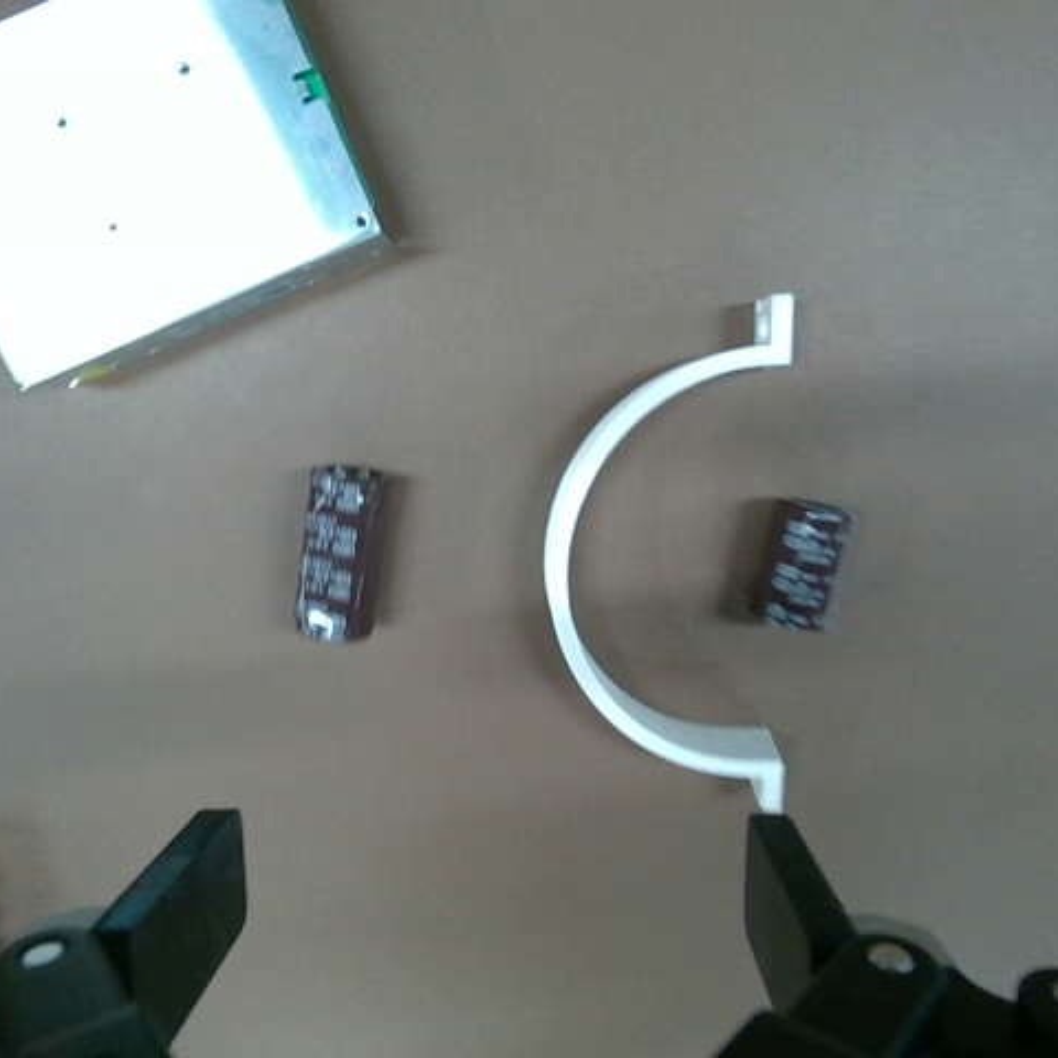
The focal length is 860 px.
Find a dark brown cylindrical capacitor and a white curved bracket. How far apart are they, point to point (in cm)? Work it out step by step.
Dark brown cylindrical capacitor: pixel (344, 541), depth: about 30.6 cm
White curved bracket: pixel (726, 750), depth: about 34.0 cm
Gap across the image: about 16.6 cm
Depth gap = 34.0 - 30.6 = 3.4 cm
Distance = sqrt(gap across the image^2 + depth gap^2) = sqrt(16.6^2 + 3.4^2) = 16.9 cm
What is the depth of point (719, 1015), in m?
0.39
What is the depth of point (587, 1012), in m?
0.38
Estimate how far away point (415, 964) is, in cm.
37.2
